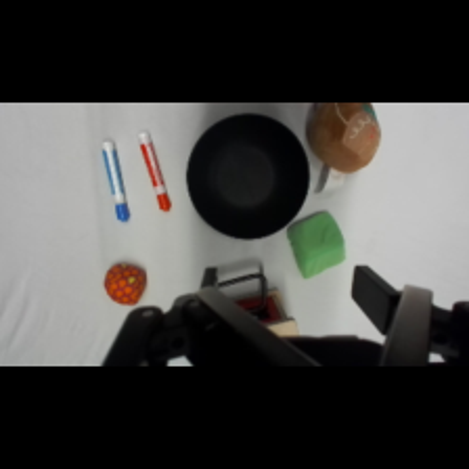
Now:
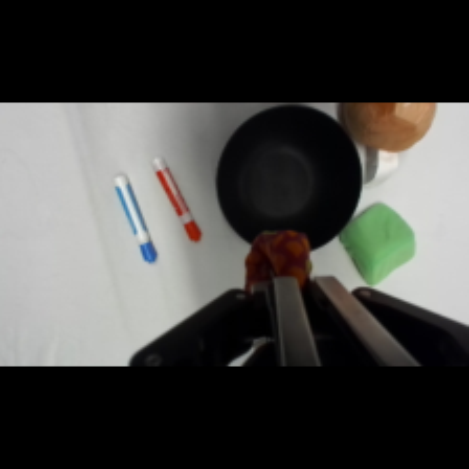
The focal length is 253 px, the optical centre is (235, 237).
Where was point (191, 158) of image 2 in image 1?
[174, 139]
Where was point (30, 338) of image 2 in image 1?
[6, 264]
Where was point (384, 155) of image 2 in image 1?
[333, 173]
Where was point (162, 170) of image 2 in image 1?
[145, 144]
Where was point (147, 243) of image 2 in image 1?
[122, 204]
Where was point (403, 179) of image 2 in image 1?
[349, 195]
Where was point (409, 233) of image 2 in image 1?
[340, 241]
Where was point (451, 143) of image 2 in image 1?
[395, 174]
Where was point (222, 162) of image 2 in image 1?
[196, 150]
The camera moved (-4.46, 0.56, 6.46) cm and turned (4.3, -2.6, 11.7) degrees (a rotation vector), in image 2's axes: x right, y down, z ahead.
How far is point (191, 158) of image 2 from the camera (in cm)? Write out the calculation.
Same point in image 1: (174, 139)
Lens distortion: small
Without the rotation = (174, 139) rotated by (-4.3, 2.6, -11.7) degrees = (171, 174)
Parallax in x = 171 − 191 = -20 px
Pixels from centre = 171 − 235 = -64 px
Depth = (focal length × move right − pixels from centre × move ahead) / parallax = (253 × (-4.46) − (-64) × 6.46) / (-20) = (-1128.38 − (-413.44)) / (-20) = -714.94 / (-20) = 35.7 cm
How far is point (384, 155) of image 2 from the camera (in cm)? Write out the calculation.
Same point in image 1: (333, 173)
Lens distortion: small
Without the rotation = (333, 173) rotated by (-4.3, 2.6, -11.7) degrees = (331, 172)
Parallax in x = 331 − 384 = -53 px
Pixels from centre = 331 − 235 = 96 px
Depth = (focal length × move right − pixels from centre × move ahead) / parallax = (253 × (-4.46) − 96 × 6.46) / (-53) = (-1128.38 − 620.16) / (-53) = -1748.54 / (-53) = 33.0 cm
